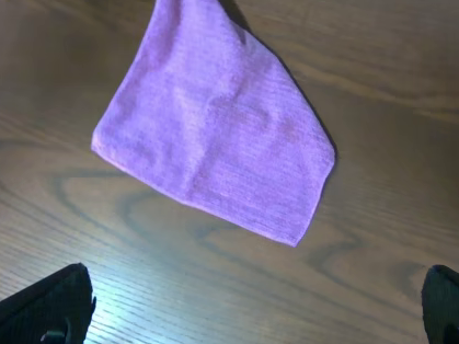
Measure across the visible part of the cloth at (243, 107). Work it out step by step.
Actual span ≈ 26.9 cm
Endpoints: (133, 62), (330, 144)
Apparent span = √((330 - 133)² + (144 - 62)²) = 213 px
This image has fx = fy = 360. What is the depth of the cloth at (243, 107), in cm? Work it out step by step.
Depth = focal length × actual span / apparent span = 360 × 26.9 / 213 = 45.5 cm
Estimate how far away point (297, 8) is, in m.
0.488
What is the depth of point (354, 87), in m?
0.456
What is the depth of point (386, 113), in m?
0.445
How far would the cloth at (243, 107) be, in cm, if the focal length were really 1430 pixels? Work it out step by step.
Depth = focal length × actual span / apparent span = 1430 × 26.9 / 213 = 180.6 cm
